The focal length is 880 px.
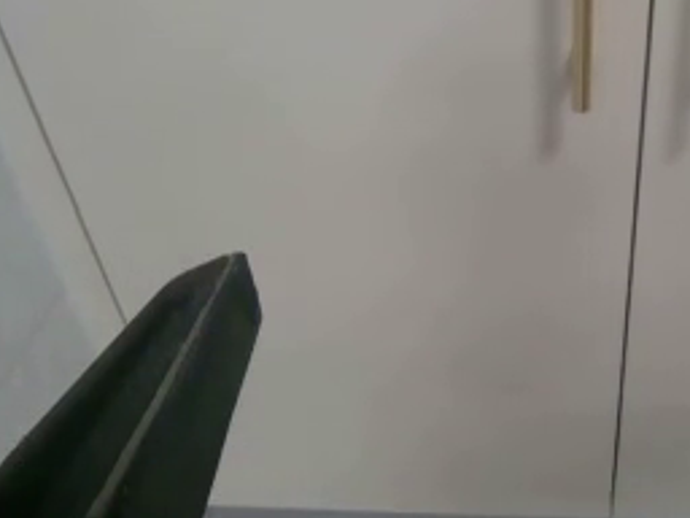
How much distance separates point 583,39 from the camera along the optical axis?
47.4cm

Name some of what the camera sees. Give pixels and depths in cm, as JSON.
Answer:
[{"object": "cupboard doors", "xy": [338, 144], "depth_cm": 58.3}]

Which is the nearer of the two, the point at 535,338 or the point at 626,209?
the point at 626,209

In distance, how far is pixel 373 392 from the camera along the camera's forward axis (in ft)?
2.38

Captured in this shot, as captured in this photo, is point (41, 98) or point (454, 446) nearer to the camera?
point (41, 98)

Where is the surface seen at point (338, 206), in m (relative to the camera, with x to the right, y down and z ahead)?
(-0.002, -0.034, 0.614)

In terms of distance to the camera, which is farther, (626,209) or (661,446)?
(661,446)

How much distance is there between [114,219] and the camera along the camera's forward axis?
0.66 metres

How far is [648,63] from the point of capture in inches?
19.71

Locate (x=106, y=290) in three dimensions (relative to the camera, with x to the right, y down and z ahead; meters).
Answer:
(-0.177, 0.026, 0.708)

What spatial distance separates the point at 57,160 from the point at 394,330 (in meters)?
0.26

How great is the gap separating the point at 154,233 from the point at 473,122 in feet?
0.82

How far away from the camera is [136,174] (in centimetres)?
63.2

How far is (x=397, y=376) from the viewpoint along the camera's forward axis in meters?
0.71

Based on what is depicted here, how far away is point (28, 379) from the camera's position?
0.68 meters

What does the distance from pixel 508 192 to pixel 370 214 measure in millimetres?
97

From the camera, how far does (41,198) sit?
66.5 centimetres

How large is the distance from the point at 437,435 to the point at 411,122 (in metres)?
0.31
